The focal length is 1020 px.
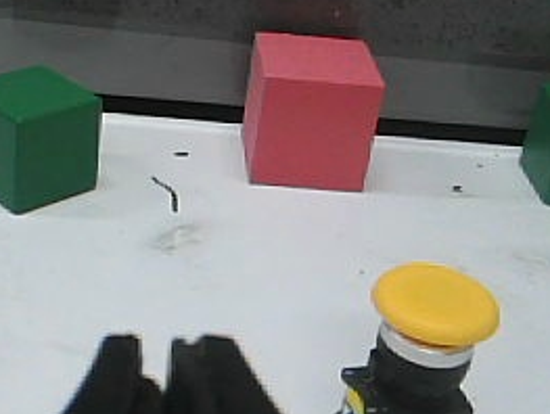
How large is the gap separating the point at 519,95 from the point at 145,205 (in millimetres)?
234

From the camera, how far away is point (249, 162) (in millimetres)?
524

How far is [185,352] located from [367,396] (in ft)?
0.737

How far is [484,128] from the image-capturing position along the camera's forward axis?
605 mm

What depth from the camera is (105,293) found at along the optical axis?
0.420 metres

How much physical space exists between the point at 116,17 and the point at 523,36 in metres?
0.221

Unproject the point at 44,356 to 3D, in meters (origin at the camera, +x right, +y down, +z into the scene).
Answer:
(-0.086, 0.056, 0.381)

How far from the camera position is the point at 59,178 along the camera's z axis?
47.1cm

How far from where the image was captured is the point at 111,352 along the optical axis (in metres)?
0.115

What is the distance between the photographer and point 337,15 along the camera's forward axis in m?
0.554

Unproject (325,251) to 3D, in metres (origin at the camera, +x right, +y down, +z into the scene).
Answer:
(0.023, 0.021, 0.476)

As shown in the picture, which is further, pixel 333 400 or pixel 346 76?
pixel 346 76

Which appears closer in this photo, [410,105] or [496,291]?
[496,291]

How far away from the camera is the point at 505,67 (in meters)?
0.581

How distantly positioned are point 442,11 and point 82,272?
25.0 centimetres

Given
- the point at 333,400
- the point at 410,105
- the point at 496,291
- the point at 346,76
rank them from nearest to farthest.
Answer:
1. the point at 333,400
2. the point at 496,291
3. the point at 346,76
4. the point at 410,105

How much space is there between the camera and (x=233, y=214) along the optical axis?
0.493m

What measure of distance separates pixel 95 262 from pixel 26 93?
0.088 metres

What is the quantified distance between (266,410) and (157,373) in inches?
11.55

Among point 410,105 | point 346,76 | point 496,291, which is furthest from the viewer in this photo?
point 410,105

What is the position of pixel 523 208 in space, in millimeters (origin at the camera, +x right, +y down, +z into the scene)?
(127, 0, 542)

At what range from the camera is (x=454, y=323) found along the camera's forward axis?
31.1cm
